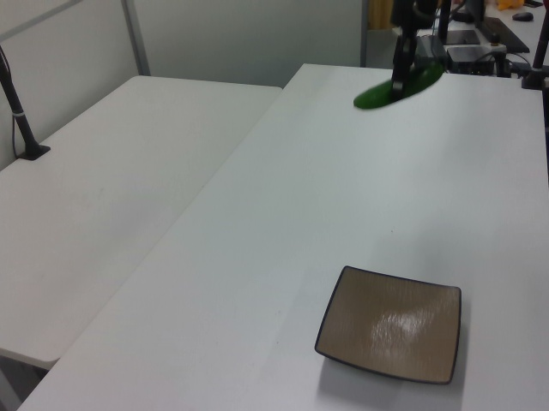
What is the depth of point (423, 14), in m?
0.869
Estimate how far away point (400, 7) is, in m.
0.876
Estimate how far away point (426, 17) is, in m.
0.873
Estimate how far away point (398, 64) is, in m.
0.892
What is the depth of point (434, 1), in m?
0.888
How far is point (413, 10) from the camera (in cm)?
86.5
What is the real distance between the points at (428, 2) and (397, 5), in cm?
5.0
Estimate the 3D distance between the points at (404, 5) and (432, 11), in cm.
4.9
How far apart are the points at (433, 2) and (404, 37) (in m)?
0.073
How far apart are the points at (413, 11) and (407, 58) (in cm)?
7.6
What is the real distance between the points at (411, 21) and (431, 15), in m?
0.037
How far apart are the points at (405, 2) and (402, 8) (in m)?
0.010
